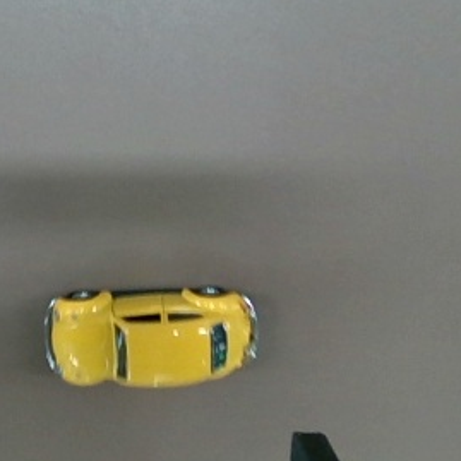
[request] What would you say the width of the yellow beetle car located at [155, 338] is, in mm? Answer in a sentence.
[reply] The yellow beetle car located at [155, 338] measures 49 mm across.
